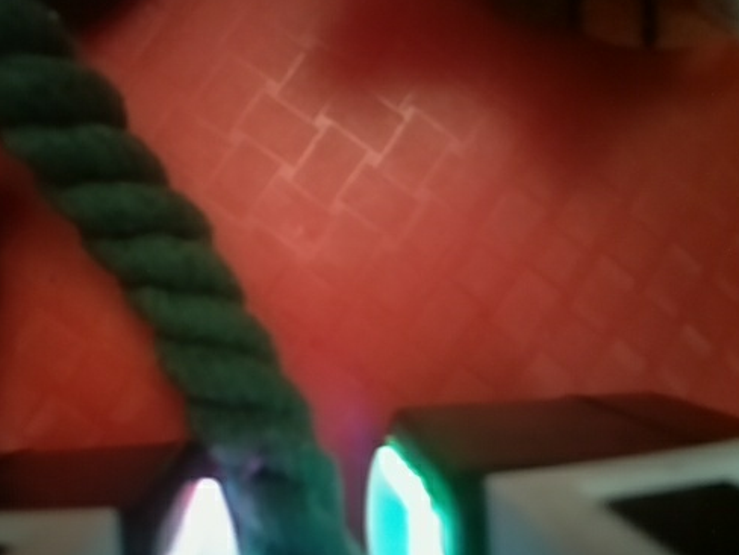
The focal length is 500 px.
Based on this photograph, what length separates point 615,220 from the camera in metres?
0.074

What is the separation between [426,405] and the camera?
0.066m

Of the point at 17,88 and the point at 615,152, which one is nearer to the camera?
the point at 17,88

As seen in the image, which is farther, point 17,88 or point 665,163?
point 665,163

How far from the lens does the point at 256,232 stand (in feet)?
0.209

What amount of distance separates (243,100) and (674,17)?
51 mm

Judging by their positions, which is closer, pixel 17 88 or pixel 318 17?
pixel 17 88

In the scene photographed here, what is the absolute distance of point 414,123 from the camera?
69mm

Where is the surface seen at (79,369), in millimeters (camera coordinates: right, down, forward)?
(-36, 12, 58)

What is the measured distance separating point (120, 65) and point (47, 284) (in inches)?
1.17

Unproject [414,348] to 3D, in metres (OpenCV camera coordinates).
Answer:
(0.006, 0.009, 0.068)

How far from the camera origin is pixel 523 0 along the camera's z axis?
0.067 meters

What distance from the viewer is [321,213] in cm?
6.6

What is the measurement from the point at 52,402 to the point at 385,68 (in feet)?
0.202

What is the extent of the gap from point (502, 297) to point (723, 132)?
0.144ft

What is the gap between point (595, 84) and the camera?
0.074 metres

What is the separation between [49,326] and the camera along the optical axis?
5.8cm

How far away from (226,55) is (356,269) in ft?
0.107

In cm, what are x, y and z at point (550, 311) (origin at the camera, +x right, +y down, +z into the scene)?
(2.5, 0.5, 7.2)

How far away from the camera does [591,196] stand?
0.241ft
